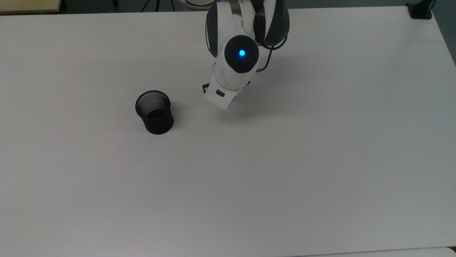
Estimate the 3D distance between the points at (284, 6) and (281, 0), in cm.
1.4
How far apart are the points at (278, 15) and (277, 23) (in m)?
0.016
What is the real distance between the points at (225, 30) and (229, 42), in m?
0.036
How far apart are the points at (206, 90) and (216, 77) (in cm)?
4.3
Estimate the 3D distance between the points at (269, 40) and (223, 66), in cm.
13.3
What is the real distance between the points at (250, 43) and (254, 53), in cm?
2.0
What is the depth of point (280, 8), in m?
0.662
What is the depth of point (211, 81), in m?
0.746
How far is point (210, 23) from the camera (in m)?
0.660
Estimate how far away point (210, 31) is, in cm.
66.1
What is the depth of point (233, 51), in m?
0.611
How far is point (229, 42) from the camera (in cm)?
61.1
